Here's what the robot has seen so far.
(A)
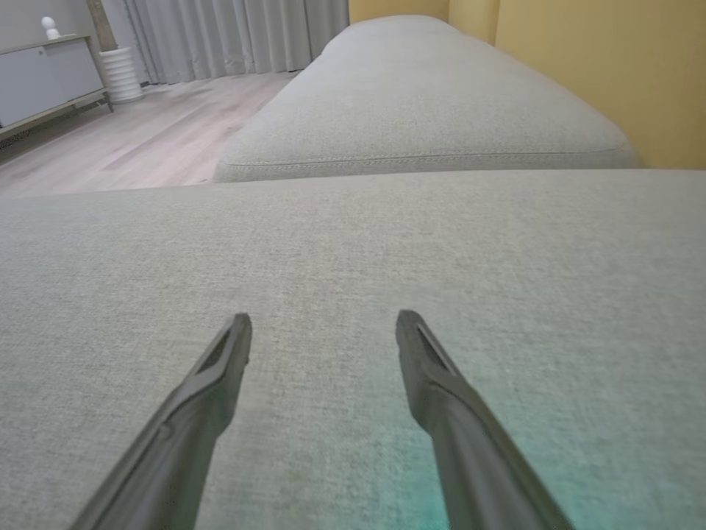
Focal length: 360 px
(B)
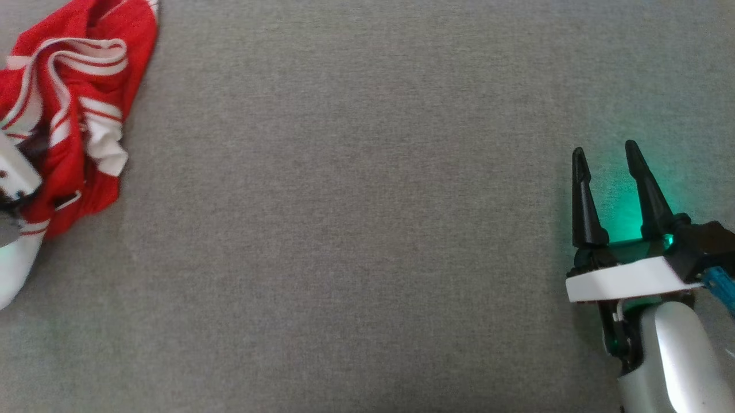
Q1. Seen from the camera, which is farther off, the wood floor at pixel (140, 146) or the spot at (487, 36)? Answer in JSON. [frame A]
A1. {"answer": "wood floor at pixel (140, 146)"}

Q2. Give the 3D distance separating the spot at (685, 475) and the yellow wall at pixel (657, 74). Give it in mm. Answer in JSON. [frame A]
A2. {"answer_mm": 549}

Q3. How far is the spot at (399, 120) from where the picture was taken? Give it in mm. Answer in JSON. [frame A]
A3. {"answer_mm": 494}

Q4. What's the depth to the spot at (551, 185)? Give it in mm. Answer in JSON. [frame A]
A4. {"answer_mm": 272}

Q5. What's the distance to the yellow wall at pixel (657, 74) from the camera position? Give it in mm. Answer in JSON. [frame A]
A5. {"answer_mm": 476}

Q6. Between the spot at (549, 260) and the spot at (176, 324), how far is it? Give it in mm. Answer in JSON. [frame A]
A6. {"answer_mm": 177}

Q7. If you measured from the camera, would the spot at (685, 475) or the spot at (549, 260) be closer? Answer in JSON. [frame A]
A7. {"answer": "spot at (685, 475)"}

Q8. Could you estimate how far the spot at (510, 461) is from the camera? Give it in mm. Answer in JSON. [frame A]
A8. {"answer_mm": 63}

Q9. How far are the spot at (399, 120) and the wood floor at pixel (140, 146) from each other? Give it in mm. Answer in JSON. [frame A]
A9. {"answer_mm": 1764}

